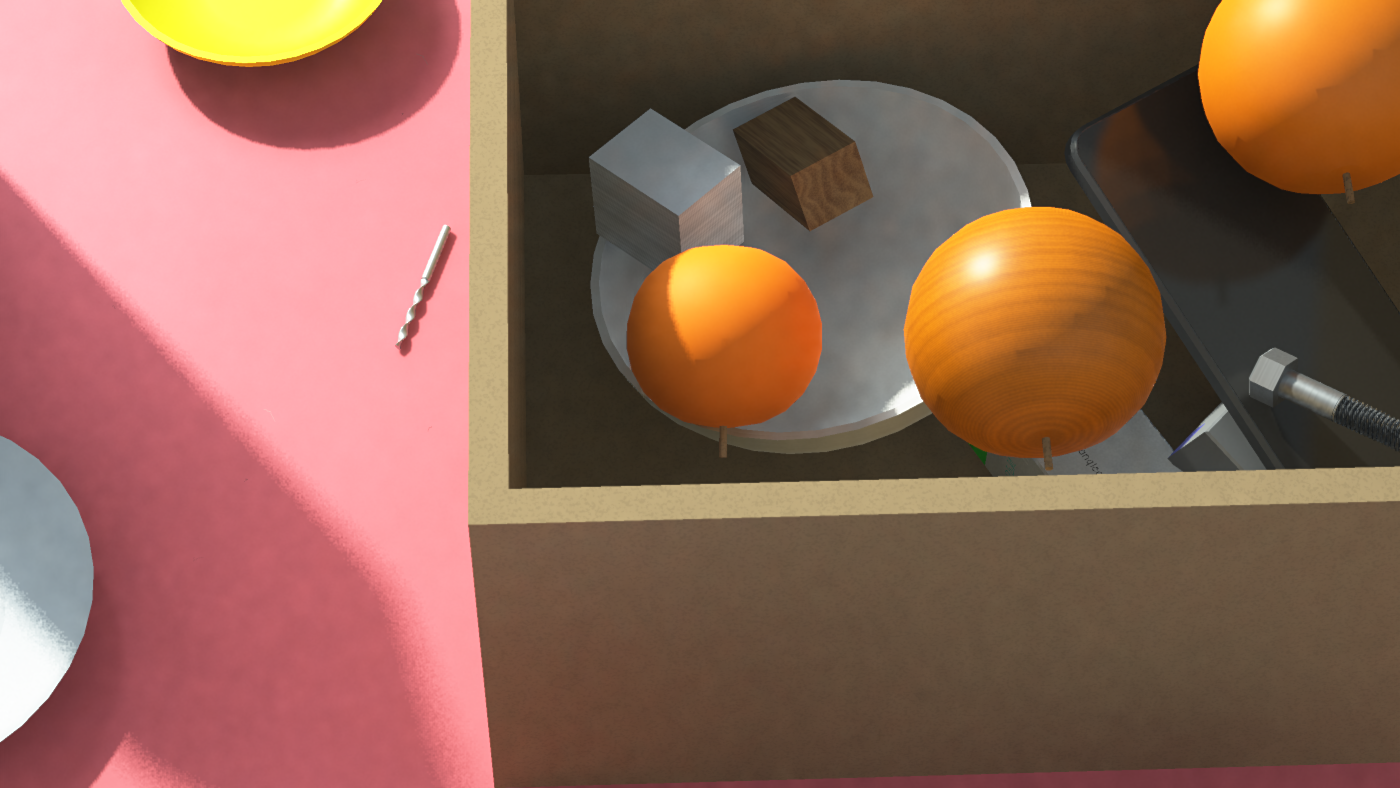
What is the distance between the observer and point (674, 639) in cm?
90.8

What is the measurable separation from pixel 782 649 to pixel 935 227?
19.9cm

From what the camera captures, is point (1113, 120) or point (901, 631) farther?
point (1113, 120)

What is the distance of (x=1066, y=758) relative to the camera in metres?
0.987

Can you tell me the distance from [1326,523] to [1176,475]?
0.152 ft

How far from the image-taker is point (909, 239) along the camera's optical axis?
41.49 inches

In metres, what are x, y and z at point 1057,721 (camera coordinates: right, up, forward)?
(0.114, -0.105, 0.964)

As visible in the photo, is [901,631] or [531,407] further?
[531,407]

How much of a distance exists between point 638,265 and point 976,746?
0.207 metres

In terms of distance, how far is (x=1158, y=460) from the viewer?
101.3cm

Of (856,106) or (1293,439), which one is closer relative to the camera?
(1293,439)

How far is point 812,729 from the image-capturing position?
0.962 m

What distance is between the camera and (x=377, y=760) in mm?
994

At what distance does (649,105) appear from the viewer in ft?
3.575

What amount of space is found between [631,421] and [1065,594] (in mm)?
221

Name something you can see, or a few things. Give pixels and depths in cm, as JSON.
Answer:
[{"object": "block", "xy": [664, 192], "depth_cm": 99.6}]

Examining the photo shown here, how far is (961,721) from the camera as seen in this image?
3.153 feet

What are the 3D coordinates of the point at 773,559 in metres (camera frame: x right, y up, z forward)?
(0.021, -0.048, 0.869)
